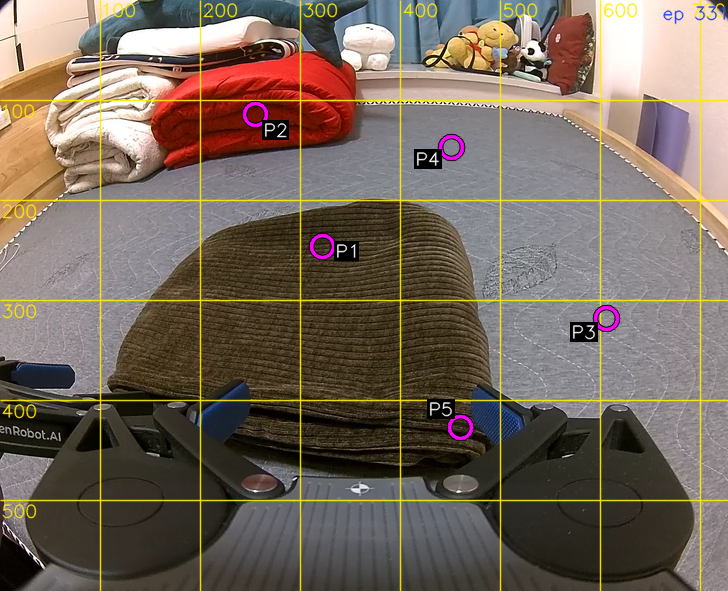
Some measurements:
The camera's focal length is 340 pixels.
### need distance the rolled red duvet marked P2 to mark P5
0.859 metres

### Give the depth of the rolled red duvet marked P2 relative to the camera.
0.733 metres

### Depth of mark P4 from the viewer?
0.731 metres

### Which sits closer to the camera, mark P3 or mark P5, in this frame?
Mark P5

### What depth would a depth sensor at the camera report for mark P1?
0.302 metres

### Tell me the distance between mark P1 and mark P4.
0.594 metres

